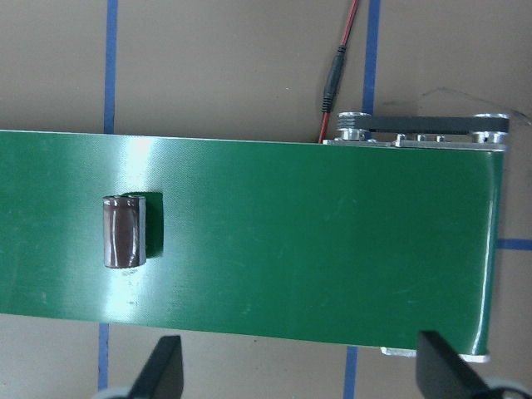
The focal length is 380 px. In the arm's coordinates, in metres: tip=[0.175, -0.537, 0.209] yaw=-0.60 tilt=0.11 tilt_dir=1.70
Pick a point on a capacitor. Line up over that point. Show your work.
Capacitor: at (125, 211)
Spot straight below the gripper: (297, 274)
Gap right in the image ≈ -0.126 m
Gap up in the image ≈ 0.050 m
Image right, in the arm's axes = (cos(yaw), sin(yaw)) = (cos(-0.60), sin(-0.60)) = (0.825, -0.565)
Image up, in the arm's axes = (-sin(yaw), cos(yaw)) = (0.565, 0.825)
Move = gap right · image right + gap up · image up = -0.126 · (0.825, -0.565) + 0.050 · (0.565, 0.825) = (-0.076, 0.112) m
Target = tip + move = (0.175, -0.537) + (-0.076, 0.112) = (0.099, -0.425) m
Distance to move = √((-0.076)² + 0.112²) = 0.135 m
Already lined up (within 0.02 m)? 0.135 ≥ 0.02, so no
